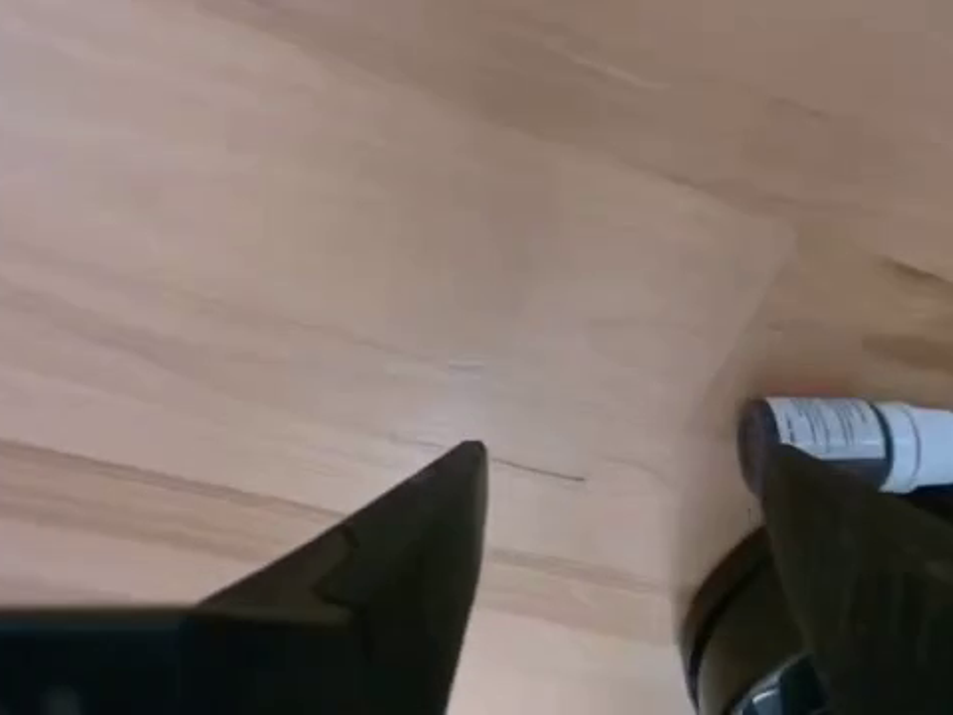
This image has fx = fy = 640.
### how far to the small bottle from the fingertips
(Unit: centimeters) Use a full sentence.
The Euclidean distance from the gripper fingertips to the small bottle is 5.0 cm.

